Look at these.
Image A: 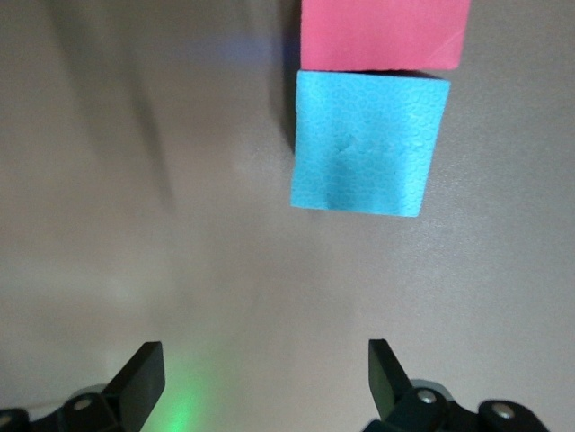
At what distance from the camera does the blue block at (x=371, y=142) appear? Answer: 14.3 centimetres
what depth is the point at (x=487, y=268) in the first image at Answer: 23.0 centimetres
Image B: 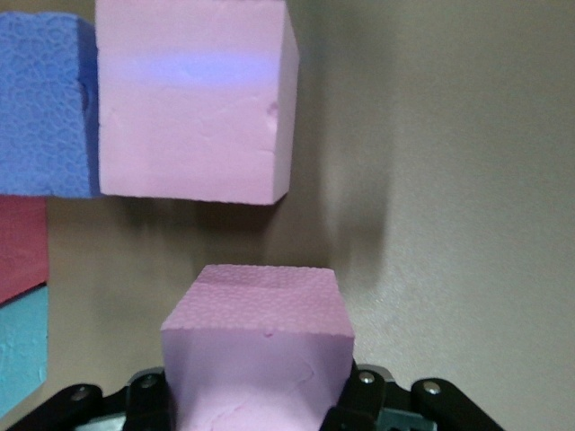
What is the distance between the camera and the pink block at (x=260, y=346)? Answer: 10.9 centimetres
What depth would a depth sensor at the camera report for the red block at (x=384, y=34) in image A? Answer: 12.5 centimetres
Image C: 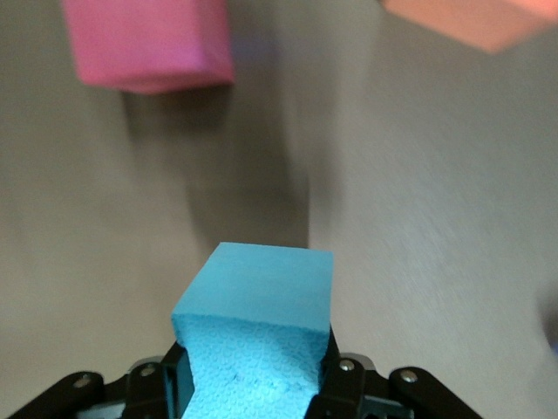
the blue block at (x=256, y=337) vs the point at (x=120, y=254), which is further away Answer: the point at (x=120, y=254)
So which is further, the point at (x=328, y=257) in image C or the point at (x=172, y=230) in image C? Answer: the point at (x=172, y=230) in image C
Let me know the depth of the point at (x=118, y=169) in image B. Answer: 11.2 centimetres
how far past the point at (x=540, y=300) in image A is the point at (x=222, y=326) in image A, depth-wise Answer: 5.1 centimetres
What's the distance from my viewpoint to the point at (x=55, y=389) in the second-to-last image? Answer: 20.1 centimetres
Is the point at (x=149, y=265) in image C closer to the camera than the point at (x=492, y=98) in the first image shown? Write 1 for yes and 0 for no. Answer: 0
